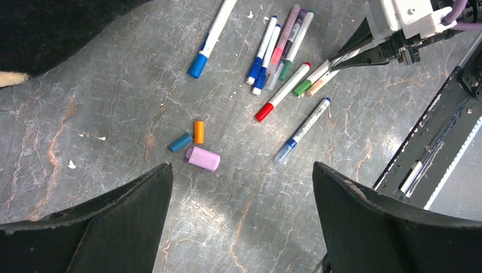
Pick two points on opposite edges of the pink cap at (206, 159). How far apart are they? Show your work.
Actual size: about 4.6 cm
Edge pixels: (186, 152), (218, 164)
Size in the image = sqrt((218 - 186)^2 + (164 - 152)^2) = 34 px
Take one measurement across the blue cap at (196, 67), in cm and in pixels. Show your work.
Actual size: about 3.2 cm
Edge pixels: (192, 76), (203, 55)
Size in the image = sqrt((203 - 192)^2 + (76 - 55)^2) = 24 px
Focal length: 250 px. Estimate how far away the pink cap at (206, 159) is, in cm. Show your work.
Depth = focal length * actual size / size in the image = 250 * 4.6 / 34 = 33.8 cm
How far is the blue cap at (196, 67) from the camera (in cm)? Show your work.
Depth = focal length * actual size / size in the image = 250 * 3.2 / 24 = 33.3 cm
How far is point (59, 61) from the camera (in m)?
0.210
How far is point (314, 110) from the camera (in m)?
0.396
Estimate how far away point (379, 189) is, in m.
0.438
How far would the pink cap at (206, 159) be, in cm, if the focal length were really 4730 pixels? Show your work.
Depth = focal length * actual size / size in the image = 4730 * 4.6 / 34 = 639.9 cm
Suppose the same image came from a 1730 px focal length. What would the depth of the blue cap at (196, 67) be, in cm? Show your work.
Depth = focal length * actual size / size in the image = 1730 * 3.2 / 24 = 230.7 cm
